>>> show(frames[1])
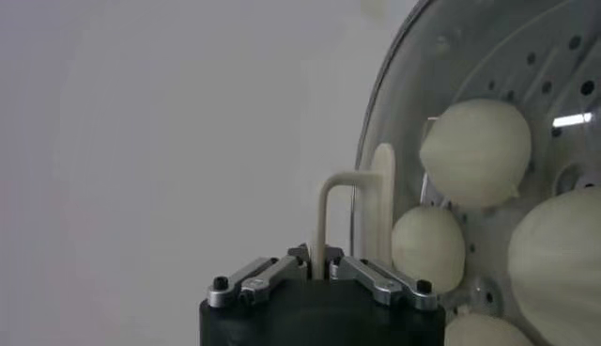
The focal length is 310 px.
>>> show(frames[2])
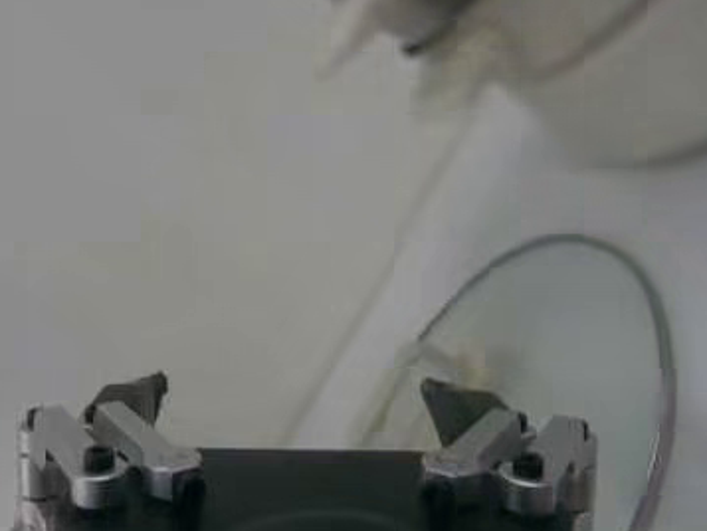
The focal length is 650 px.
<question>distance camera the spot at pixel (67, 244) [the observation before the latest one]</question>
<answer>Approximately 50.4 cm.</answer>
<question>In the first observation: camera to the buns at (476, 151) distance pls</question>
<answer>Approximately 19.8 cm.</answer>
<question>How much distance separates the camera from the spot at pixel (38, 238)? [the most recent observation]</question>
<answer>Approximately 64.7 cm.</answer>
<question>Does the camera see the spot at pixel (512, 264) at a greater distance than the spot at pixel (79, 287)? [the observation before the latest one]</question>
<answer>No.</answer>
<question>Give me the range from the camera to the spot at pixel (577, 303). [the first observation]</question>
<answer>Approximately 12.3 cm.</answer>
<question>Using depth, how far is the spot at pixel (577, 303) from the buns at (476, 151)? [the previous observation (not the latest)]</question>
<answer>Approximately 10.0 cm.</answer>
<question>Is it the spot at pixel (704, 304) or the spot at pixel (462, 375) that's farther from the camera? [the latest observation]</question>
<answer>The spot at pixel (462, 375).</answer>
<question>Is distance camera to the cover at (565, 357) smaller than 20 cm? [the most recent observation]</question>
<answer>No.</answer>
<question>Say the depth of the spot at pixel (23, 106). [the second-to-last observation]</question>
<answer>Approximately 49.9 cm.</answer>
